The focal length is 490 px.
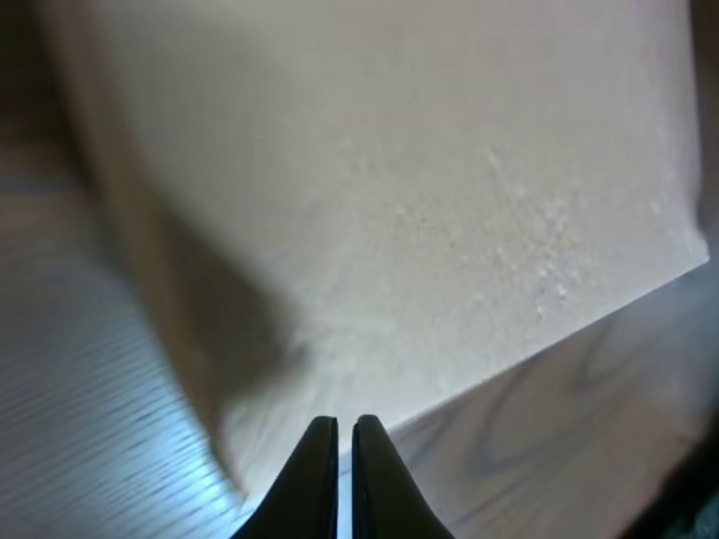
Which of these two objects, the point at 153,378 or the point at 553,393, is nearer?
the point at 153,378

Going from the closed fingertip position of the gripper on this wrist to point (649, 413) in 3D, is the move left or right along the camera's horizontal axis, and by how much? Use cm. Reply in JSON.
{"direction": "right", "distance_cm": 23.4}

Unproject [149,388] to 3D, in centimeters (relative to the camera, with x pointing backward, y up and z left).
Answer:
(-20.1, -5.0, 8.9)

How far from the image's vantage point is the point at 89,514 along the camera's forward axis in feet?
0.638

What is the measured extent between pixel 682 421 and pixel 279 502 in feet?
1.532

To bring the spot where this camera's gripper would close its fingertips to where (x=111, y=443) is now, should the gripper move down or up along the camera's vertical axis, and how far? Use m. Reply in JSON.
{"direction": "down", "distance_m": 0.038}

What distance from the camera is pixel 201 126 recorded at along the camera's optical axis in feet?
0.624

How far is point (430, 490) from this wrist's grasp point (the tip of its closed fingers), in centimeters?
21.9

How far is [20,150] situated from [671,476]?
1.682 ft

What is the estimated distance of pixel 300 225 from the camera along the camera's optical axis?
21.2cm

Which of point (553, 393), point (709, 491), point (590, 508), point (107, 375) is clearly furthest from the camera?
point (709, 491)

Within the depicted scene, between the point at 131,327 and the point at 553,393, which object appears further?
the point at 553,393

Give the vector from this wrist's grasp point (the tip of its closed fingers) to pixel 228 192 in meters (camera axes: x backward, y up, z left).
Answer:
(-0.102, 0.066, 0.049)

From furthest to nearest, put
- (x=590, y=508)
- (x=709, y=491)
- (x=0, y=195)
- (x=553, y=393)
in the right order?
(x=709, y=491) > (x=590, y=508) > (x=553, y=393) > (x=0, y=195)

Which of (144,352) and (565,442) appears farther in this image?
(565,442)

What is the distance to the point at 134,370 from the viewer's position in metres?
0.197

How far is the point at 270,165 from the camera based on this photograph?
203 mm

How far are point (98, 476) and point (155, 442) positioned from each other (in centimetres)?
2.5

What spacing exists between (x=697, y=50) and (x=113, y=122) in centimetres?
40.8

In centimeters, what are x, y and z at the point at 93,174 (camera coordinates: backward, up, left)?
(-18.2, 3.7, 10.2)

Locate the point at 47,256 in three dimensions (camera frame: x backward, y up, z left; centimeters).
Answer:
(-17.7, 0.5, 11.7)

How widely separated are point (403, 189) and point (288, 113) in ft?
0.209

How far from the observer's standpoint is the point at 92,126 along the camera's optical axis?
178 millimetres

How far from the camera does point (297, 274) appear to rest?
0.703ft

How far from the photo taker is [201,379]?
0.672 feet

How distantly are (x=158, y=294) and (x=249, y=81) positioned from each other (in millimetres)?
94

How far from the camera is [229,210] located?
0.199 metres
